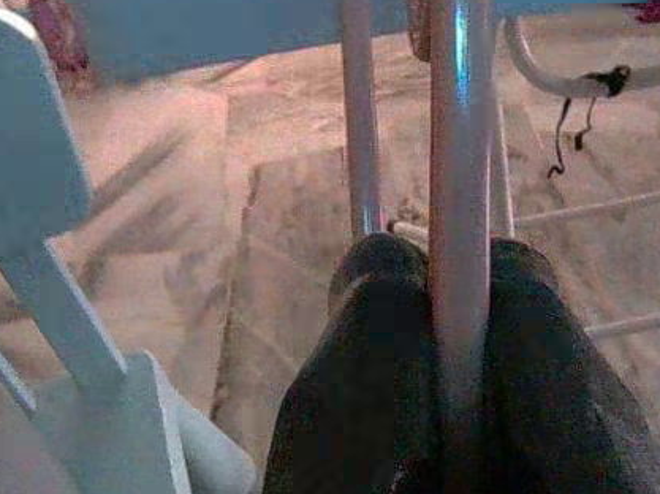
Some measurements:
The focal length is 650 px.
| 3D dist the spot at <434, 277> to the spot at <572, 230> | 42 inches. |
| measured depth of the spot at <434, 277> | 3 inches. |
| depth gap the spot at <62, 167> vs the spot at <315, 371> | 19 inches. |
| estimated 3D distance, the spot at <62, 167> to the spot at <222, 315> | 23 inches. |
